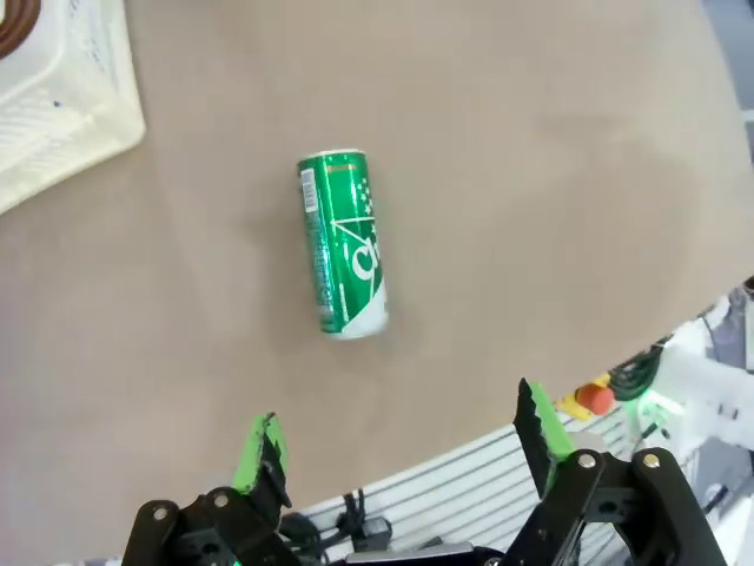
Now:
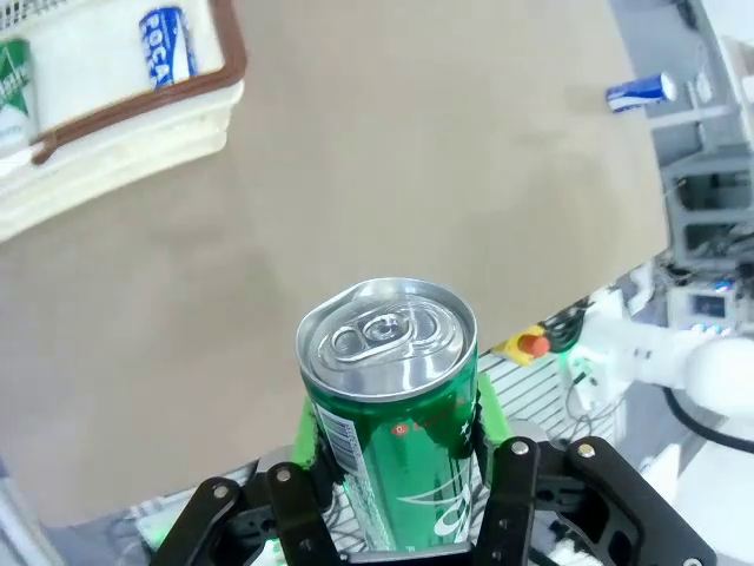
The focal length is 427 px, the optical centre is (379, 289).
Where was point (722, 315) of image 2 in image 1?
out of view
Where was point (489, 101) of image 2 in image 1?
[534, 64]
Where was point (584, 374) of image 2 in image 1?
[656, 425]
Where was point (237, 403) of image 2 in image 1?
[171, 473]
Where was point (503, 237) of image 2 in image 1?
[556, 257]
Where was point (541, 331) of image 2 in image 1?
[606, 380]
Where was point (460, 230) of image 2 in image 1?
[490, 247]
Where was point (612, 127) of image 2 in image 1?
[698, 109]
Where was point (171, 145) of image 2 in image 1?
[38, 147]
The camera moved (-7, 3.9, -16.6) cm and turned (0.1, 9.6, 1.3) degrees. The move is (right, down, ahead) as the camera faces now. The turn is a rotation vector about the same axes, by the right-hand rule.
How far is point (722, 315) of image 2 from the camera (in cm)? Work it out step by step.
Same point in image 1: out of view, so can't triangulate
Estimated depth ≈ 193.2 cm
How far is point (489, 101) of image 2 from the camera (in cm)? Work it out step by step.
Same point in image 1: (534, 64)
Lens distortion: too large to triangulate
Estimated depth ≈ 55.4 cm
